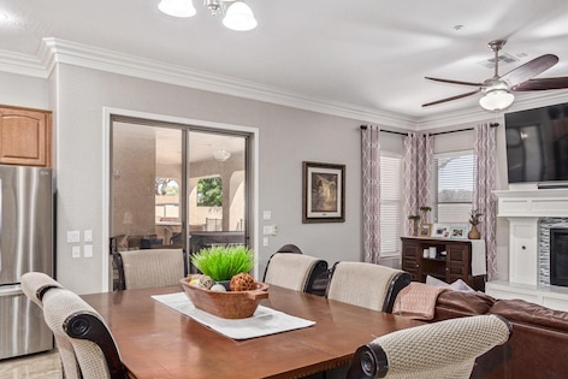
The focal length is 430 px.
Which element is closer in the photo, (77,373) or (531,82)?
(77,373)

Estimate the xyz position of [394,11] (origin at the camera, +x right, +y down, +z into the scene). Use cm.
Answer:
(83, -133, 323)

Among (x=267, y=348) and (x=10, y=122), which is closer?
(x=267, y=348)

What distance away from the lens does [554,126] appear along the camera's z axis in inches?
202

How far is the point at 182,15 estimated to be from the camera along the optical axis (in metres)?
2.24

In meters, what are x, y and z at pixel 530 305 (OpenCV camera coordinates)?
(1.24, 0.58, 2.08)

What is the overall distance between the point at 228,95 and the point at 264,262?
201 centimetres

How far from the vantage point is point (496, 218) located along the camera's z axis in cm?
582

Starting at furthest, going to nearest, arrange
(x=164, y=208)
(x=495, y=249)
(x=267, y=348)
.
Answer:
1. (x=495, y=249)
2. (x=164, y=208)
3. (x=267, y=348)

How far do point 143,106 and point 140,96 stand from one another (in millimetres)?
99

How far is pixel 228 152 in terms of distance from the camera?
16.6ft

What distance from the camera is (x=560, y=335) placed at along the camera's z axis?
71.3 inches

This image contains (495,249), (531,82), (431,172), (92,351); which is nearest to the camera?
(92,351)

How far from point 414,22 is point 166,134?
2672mm

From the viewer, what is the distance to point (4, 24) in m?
3.59

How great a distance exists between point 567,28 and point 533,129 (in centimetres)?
217

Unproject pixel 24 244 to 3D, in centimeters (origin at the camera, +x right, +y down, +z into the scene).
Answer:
(-222, 48, 377)

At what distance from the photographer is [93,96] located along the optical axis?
412cm

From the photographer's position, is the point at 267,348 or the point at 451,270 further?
the point at 451,270

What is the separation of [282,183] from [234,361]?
409cm

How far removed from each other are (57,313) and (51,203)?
2.98 meters

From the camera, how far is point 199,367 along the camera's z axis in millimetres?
1304

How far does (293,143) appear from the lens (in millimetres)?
5534
